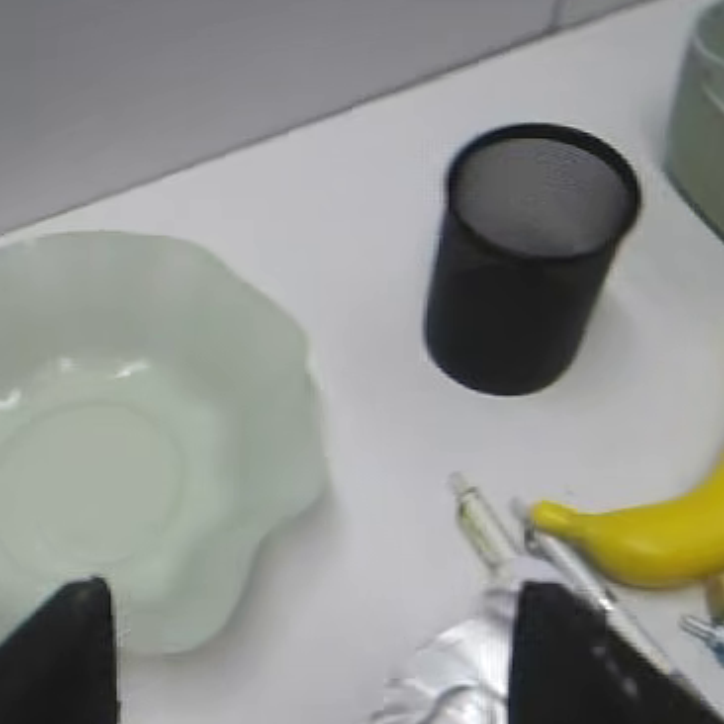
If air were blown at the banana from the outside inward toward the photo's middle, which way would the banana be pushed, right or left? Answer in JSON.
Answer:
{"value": "left"}
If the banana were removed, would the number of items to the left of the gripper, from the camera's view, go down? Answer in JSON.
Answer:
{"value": "no"}
